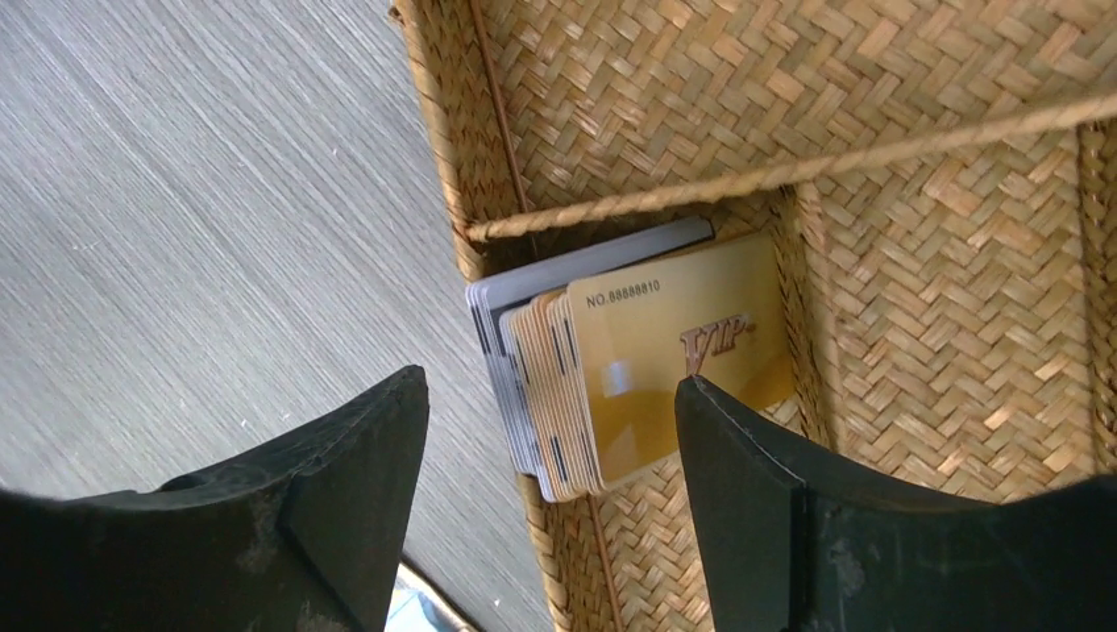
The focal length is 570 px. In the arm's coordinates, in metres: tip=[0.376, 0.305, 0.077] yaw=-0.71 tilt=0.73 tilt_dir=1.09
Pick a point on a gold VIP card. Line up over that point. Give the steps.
Gold VIP card: pixel (676, 316)
Spot straight below the gripper: (550, 382)
Error right in the image ≈ 0.032 m
Error up in the image ≈ 0.016 m
Image right, in the arm's axes = (cos(yaw), sin(yaw)) = (cos(-0.71), sin(-0.71)) = (0.758, -0.652)
Image up, in the arm's axes = (-sin(yaw), cos(yaw)) = (0.652, 0.758)
Move = error right * image right + error up * image up = 0.032 * (0.758, -0.652) + 0.016 * (0.652, 0.758) = (0.035, -0.009) m
New position = tip + move = (0.376, 0.305) + (0.035, -0.009) = (0.411, 0.296) m
Length of the move = sqrt(0.035^2 + (-0.009)^2) = 0.036 m
Already lined up (within 0.02 m)? 0.036 >= 0.02, so no
